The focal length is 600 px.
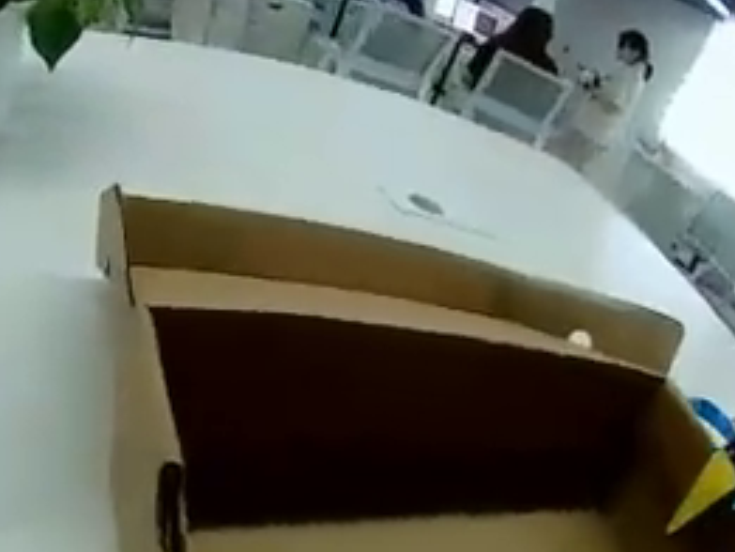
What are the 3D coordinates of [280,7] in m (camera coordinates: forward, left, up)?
(2.816, 0.346, 1.404)

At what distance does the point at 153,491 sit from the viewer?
0.436 feet

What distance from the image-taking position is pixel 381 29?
2.589m

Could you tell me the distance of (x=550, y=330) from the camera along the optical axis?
0.407 m

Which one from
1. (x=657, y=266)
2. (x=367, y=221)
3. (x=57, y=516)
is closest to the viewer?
(x=57, y=516)

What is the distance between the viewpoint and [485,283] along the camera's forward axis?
43.5 cm

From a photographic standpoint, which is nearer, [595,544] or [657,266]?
[595,544]

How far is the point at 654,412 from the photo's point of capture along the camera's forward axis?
1.026ft

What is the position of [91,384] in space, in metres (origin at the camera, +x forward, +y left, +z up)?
(0.253, 0.128, -0.047)

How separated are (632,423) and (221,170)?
1.261ft

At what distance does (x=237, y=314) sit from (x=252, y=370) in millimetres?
24

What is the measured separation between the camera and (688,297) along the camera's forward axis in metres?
0.932

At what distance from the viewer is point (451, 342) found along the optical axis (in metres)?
0.231

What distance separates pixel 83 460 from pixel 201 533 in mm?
61

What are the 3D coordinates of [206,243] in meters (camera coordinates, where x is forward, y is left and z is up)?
(0.330, 0.089, 0.020)

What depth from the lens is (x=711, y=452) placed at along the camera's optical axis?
0.916 ft

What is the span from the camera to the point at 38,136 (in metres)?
0.469

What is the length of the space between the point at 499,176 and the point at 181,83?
0.483 m

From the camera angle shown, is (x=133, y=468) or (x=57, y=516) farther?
(x=57, y=516)

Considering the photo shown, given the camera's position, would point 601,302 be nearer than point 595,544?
No

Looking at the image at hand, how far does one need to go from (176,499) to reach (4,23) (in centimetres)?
46.0

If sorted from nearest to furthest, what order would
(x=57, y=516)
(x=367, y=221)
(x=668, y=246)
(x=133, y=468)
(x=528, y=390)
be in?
(x=133, y=468) → (x=57, y=516) → (x=528, y=390) → (x=367, y=221) → (x=668, y=246)
